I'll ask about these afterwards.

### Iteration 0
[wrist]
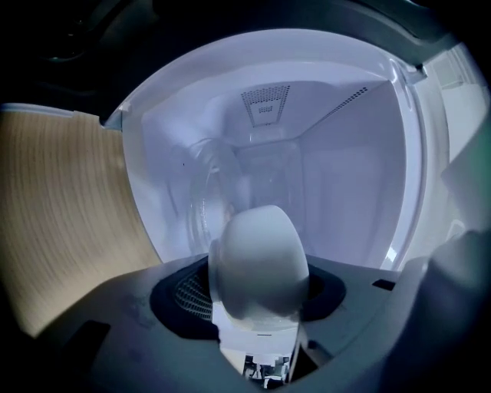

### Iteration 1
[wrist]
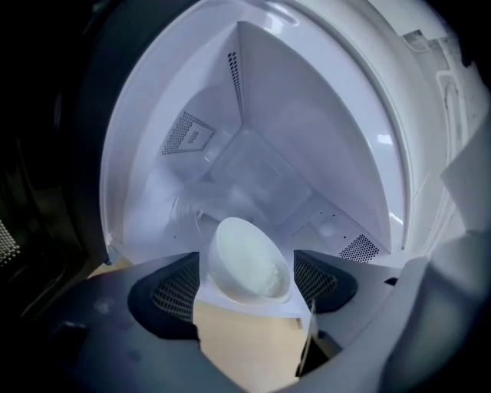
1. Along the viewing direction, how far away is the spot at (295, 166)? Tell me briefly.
Depth: 27.7 centimetres.
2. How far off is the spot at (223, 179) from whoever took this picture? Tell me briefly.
About 30.3 centimetres.
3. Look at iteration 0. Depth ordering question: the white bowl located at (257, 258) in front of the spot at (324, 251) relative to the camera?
yes
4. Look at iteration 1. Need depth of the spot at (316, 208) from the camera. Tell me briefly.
Somewhere near 28.1 centimetres.
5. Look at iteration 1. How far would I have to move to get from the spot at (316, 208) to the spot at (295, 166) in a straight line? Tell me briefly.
Just about 12.6 centimetres.
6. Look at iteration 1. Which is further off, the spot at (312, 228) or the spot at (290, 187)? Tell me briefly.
The spot at (290, 187).
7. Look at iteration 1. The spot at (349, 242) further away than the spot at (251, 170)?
no
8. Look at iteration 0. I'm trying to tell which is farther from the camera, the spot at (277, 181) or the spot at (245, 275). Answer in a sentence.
The spot at (277, 181) sits farther back.
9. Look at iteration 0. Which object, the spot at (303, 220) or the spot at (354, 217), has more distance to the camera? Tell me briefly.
The spot at (303, 220), by depth.
